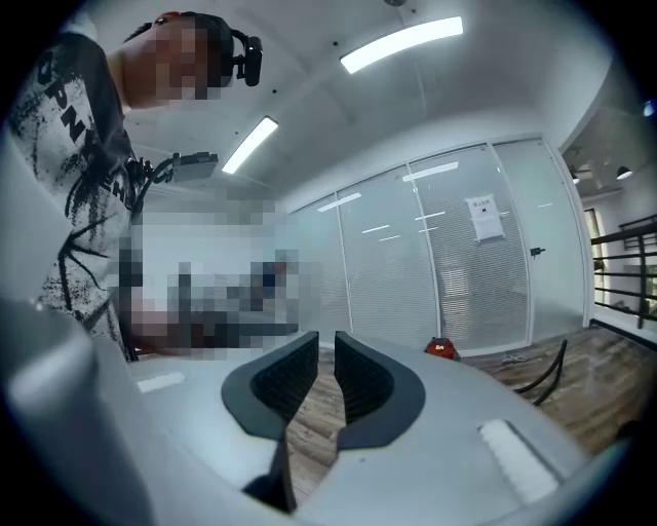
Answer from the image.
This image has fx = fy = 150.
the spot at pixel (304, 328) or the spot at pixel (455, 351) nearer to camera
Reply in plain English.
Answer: In the depth comparison of the spot at pixel (304, 328) and the spot at pixel (455, 351), the closer one is the spot at pixel (455, 351).
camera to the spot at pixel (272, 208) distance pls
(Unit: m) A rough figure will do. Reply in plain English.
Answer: The depth of the spot at pixel (272, 208) is 3.2 meters.
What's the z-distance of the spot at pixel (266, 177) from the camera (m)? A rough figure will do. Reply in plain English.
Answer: The camera sees the spot at pixel (266, 177) at a depth of 3.1 meters.
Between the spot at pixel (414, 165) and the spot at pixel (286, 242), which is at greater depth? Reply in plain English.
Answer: In this photo, of the spot at pixel (414, 165) and the spot at pixel (286, 242), the more distant one is the spot at pixel (286, 242).
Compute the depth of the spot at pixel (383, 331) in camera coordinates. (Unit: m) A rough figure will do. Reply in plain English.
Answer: The estimated depth of the spot at pixel (383, 331) from the camera is 1.8 meters.
